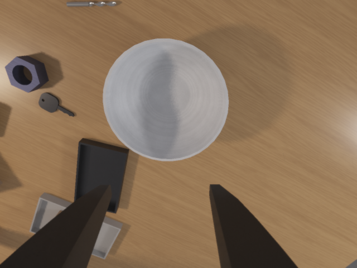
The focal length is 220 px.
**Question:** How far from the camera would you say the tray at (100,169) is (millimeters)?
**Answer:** 349mm.

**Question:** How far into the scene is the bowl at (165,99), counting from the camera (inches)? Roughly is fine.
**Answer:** 12in.

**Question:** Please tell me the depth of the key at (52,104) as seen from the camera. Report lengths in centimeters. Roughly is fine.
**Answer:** 31cm.

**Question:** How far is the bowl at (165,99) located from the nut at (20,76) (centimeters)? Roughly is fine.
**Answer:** 19cm.

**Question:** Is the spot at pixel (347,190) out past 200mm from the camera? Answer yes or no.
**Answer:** Yes.

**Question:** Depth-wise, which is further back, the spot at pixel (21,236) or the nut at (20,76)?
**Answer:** The spot at pixel (21,236).

